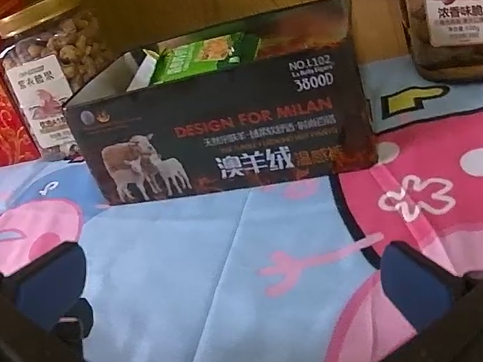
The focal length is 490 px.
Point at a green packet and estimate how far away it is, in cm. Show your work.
Location: (217, 53)
Edges: (155, 68), (258, 43)
Apparent size = √((258 − 155)² + (68 − 43)²) = 106 px
Real size ≈ 8.0 cm
Distance from the camera = focal length × real size ÷ apparent size = 490 × 8.0 ÷ 106 = 37.0 cm
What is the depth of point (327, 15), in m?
0.37
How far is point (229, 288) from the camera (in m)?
0.24
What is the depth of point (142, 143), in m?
0.32
